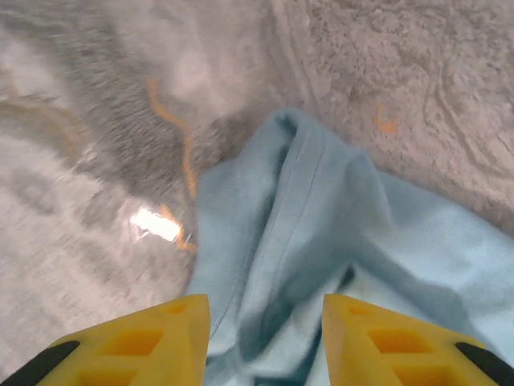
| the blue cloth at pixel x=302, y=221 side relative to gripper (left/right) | Right |
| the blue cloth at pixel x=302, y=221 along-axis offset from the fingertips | 0.9 in |
